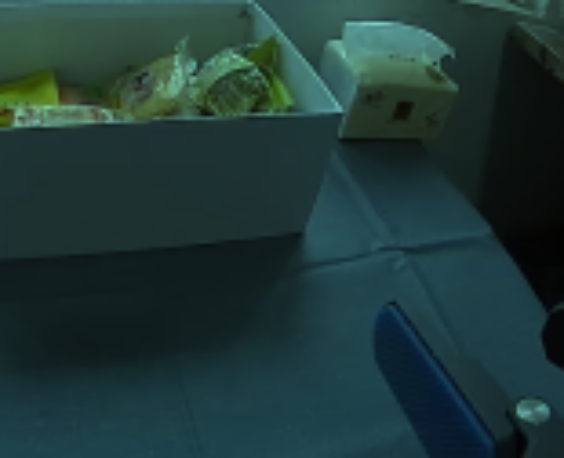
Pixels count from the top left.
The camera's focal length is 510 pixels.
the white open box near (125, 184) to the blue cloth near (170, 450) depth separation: 4.5 centimeters.
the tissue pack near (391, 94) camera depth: 51.2 centimeters.
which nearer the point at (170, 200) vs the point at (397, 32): The point at (170, 200).
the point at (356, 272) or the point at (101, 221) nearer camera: The point at (101, 221).
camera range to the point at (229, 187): 35.6 centimeters.
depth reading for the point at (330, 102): 35.6 centimeters.
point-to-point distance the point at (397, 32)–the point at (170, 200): 30.3 centimeters.
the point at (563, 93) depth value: 87.3 centimeters.
